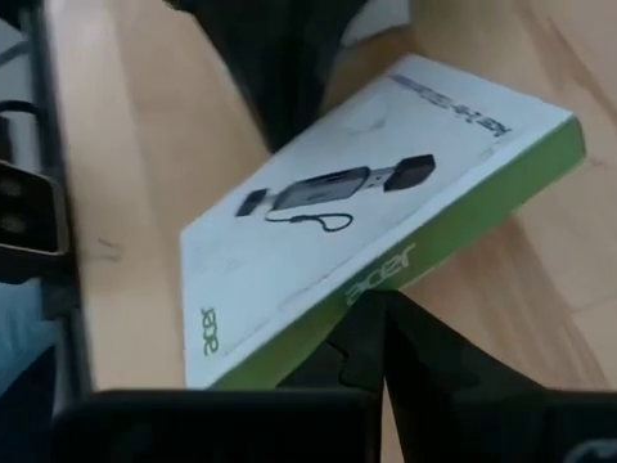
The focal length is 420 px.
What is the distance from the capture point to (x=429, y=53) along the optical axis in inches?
6.90

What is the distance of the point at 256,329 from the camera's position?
100 mm

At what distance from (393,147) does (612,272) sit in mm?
83

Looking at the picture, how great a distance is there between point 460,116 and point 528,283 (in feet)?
0.212

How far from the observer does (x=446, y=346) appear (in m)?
0.071

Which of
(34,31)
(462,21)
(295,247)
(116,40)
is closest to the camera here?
(295,247)

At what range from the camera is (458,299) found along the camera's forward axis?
5.58 inches

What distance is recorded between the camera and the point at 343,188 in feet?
0.379

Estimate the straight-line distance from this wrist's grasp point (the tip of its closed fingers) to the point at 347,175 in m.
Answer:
0.037

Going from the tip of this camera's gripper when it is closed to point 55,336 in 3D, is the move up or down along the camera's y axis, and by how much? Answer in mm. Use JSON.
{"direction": "down", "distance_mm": 29}

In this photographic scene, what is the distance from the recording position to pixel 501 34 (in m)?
0.166

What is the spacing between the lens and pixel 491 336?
0.441 ft

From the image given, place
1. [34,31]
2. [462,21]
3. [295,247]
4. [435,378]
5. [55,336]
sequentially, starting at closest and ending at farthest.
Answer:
[435,378], [295,247], [462,21], [55,336], [34,31]

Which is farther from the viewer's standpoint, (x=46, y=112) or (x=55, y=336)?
(x=46, y=112)

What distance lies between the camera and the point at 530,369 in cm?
12.8

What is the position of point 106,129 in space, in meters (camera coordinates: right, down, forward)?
(-0.108, -0.055, 0.231)

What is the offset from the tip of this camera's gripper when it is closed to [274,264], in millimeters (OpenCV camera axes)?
(-27, -11, 2)

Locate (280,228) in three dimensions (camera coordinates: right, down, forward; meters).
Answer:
(-0.008, -0.001, 0.120)

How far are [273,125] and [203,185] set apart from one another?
0.228 feet

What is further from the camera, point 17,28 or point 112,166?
point 17,28

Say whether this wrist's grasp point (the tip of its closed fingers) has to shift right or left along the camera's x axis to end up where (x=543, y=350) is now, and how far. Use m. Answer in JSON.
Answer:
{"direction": "right", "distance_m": 0.056}

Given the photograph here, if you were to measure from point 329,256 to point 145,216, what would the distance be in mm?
131

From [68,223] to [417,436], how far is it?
0.207 metres

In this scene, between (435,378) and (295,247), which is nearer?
(435,378)

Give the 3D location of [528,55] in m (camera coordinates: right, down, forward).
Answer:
(0.087, -0.069, 0.159)

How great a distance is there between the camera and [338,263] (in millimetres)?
97

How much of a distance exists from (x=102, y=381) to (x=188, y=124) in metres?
0.123
